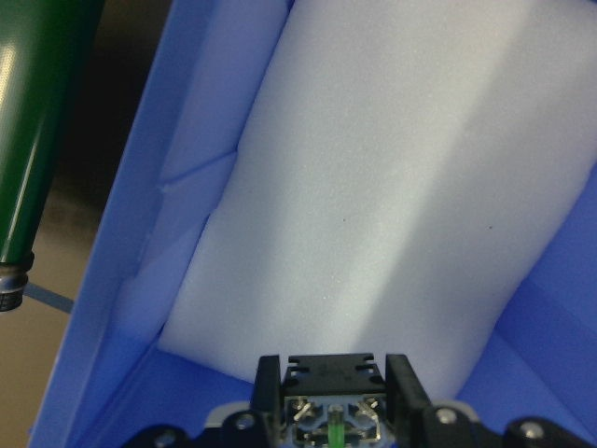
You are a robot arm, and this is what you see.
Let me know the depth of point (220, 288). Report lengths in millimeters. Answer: Approximately 247mm.
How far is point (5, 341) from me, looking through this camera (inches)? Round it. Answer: Approximately 12in.
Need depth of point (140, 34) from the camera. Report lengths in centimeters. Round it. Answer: Approximately 24cm.
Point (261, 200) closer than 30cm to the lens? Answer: Yes.
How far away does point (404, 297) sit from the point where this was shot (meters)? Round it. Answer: Approximately 0.25m.
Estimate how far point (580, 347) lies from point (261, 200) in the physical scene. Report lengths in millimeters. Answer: Approximately 166mm.
